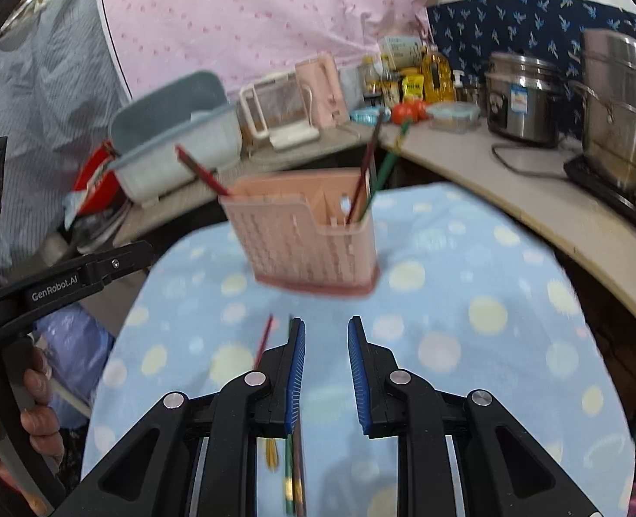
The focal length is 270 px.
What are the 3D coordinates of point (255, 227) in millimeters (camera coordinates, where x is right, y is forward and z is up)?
(-77, 325, 39)

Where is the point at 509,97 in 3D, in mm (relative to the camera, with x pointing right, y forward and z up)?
(494, 474, 424)

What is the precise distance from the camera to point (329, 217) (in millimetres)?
338

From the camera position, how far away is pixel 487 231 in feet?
1.228

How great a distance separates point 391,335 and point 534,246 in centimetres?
28.4

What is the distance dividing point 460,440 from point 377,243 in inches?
14.37

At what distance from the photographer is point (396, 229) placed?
43.1 centimetres

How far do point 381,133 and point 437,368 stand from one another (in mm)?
633

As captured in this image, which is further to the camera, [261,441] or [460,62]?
[460,62]

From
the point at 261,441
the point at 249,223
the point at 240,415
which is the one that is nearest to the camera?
the point at 240,415

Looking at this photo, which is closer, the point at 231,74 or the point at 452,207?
the point at 452,207

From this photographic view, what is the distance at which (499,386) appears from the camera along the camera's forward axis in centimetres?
20.1

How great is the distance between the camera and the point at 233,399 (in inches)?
2.63

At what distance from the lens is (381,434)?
0.210ft

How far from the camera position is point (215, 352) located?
1.044ft

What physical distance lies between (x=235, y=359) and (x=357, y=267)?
18.7 cm

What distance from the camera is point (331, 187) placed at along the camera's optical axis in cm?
31.6

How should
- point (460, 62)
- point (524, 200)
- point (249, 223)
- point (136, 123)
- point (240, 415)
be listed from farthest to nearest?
point (460, 62), point (136, 123), point (524, 200), point (249, 223), point (240, 415)

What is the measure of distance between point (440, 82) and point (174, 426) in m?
1.032

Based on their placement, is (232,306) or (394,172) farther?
(394,172)

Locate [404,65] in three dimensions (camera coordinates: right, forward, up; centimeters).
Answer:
(36.9, 90.6, 84.1)

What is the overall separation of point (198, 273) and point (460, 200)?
513mm

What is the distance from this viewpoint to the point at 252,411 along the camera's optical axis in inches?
2.62
